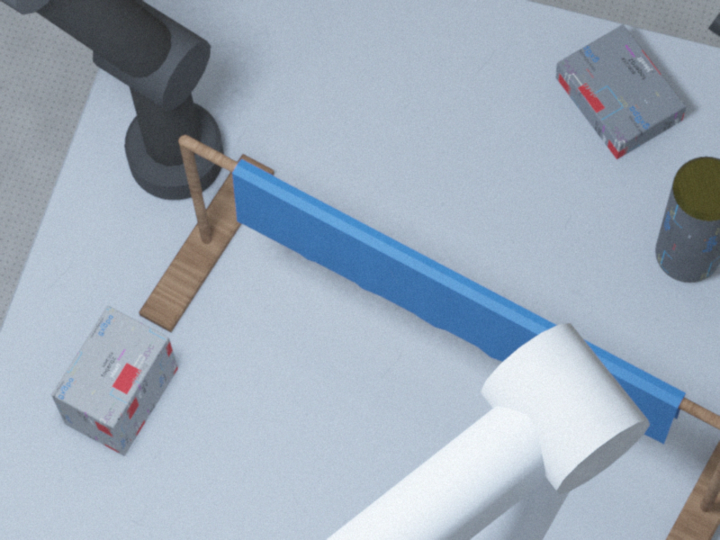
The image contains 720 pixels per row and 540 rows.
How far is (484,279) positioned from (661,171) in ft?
0.57

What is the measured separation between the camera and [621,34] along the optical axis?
5.958ft

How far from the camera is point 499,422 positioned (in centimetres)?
122.4

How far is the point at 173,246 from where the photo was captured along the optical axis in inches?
70.26

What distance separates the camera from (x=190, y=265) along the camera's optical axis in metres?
1.76

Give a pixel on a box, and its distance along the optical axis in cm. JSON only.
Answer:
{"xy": [115, 380], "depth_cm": 166.4}

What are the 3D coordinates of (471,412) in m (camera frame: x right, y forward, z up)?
(0.087, 1.727, -0.112)

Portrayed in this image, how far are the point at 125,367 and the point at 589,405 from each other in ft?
1.81

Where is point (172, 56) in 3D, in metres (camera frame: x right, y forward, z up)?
(-0.137, 1.607, 0.156)

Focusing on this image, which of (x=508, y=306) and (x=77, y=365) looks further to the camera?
(x=77, y=365)

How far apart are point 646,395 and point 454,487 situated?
0.34m

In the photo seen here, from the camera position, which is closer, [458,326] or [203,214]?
[458,326]

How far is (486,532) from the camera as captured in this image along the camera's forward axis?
1.36m

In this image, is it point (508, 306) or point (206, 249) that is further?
point (206, 249)

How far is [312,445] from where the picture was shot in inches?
67.69

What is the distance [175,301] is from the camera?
175.4 centimetres

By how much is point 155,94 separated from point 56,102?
46.57 inches

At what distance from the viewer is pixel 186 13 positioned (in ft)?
6.11
